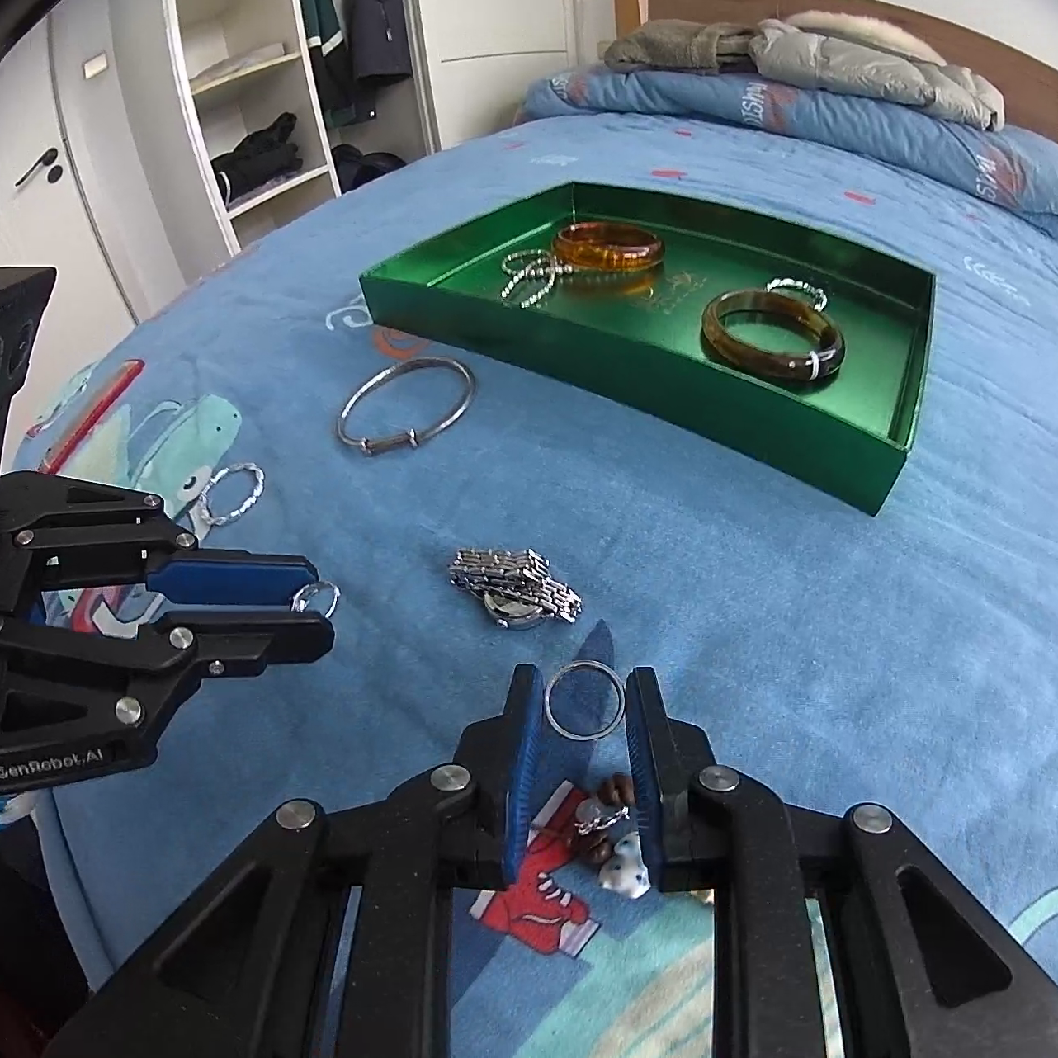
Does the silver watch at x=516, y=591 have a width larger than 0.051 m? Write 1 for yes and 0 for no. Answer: 0
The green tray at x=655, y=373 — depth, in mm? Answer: Around 189 mm
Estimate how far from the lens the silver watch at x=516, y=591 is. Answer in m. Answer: Around 0.155 m
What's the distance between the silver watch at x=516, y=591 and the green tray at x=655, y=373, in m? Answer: Around 0.101 m
